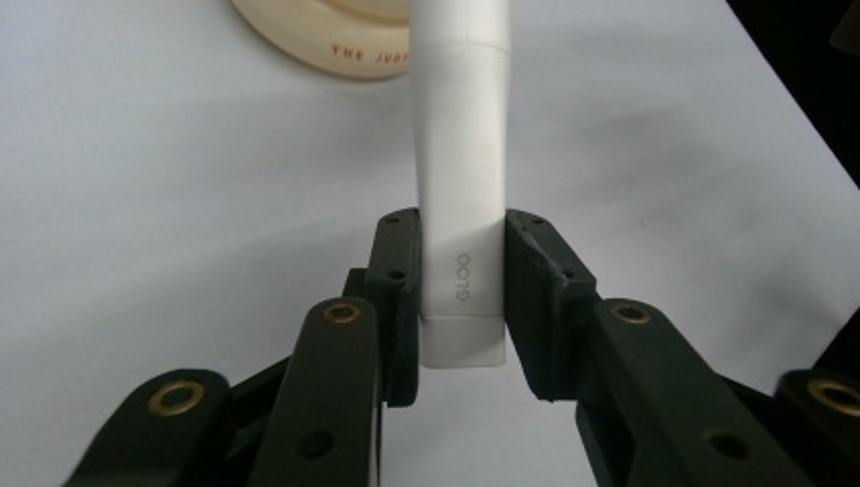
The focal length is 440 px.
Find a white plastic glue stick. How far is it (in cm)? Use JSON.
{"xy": [461, 27], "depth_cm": 8.6}
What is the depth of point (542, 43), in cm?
25.5
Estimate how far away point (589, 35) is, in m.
0.280
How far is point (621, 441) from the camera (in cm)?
6.3
